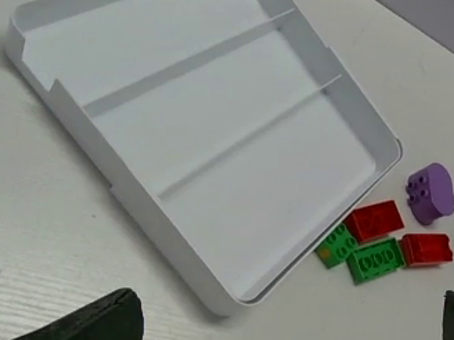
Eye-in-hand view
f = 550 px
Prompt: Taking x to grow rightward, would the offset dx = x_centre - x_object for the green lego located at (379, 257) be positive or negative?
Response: negative

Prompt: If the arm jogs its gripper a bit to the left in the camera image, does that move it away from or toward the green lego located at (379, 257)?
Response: away from

